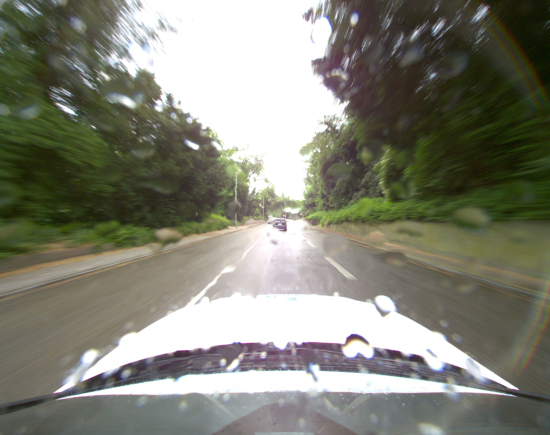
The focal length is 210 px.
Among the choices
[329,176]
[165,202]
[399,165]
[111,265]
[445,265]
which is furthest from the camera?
[329,176]

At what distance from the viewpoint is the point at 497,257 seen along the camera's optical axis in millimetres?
5870

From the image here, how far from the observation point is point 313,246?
37.8 feet

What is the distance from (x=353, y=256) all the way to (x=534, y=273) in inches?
185

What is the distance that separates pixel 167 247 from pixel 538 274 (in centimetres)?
1404

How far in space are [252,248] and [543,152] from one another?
33.8ft

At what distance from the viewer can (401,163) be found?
10729 mm

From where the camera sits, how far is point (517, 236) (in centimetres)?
539

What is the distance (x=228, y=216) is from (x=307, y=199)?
20.0 m

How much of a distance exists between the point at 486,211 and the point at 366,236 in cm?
875

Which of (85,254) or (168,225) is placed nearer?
(85,254)

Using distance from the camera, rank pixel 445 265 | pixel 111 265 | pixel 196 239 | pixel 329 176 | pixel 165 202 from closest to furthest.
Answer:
pixel 445 265, pixel 111 265, pixel 165 202, pixel 196 239, pixel 329 176

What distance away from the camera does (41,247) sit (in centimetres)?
720

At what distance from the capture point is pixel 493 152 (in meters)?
5.65

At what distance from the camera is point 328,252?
9.61 meters

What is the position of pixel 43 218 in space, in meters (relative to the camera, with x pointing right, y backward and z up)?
(-9.00, -7.87, -0.09)

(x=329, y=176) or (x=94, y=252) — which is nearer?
(x=94, y=252)

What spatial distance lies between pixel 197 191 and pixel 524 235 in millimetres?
18305

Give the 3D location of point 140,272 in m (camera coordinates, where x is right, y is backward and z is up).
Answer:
(-4.29, -6.38, -1.72)

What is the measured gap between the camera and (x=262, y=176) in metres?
62.2

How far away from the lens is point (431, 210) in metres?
8.32

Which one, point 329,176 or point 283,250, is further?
point 329,176

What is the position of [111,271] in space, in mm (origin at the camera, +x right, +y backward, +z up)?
(-5407, -6644, -1775)
